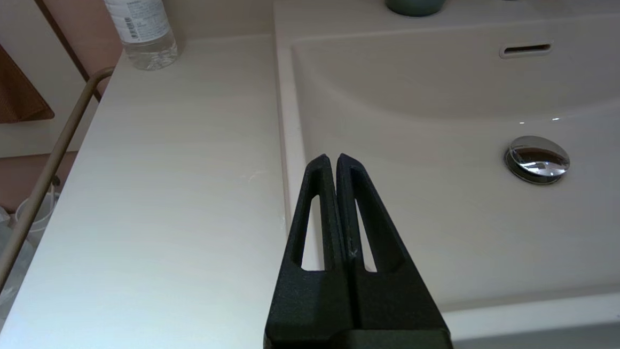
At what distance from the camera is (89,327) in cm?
25.3

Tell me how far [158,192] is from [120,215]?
39mm

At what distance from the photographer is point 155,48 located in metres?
0.45

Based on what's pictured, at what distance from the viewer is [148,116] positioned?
0.41m

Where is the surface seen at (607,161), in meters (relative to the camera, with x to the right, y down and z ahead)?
(0.353, -0.015, 0.415)

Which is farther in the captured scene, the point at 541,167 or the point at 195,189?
the point at 541,167

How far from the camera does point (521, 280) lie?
1.092 feet

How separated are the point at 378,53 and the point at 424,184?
0.544 feet

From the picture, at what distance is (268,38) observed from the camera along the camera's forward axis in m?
0.52

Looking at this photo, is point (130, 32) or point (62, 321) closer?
point (62, 321)

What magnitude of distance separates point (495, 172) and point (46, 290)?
0.47 m

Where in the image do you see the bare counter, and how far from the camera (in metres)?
(163, 199), 0.328 metres

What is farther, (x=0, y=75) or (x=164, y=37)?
(x=0, y=75)

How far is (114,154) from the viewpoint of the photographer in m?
0.37

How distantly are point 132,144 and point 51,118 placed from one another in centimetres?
35.9

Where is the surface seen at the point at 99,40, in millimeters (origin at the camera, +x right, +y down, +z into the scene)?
(-317, -201, 513)

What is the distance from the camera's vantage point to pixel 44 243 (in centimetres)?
30.0

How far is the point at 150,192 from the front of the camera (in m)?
0.34
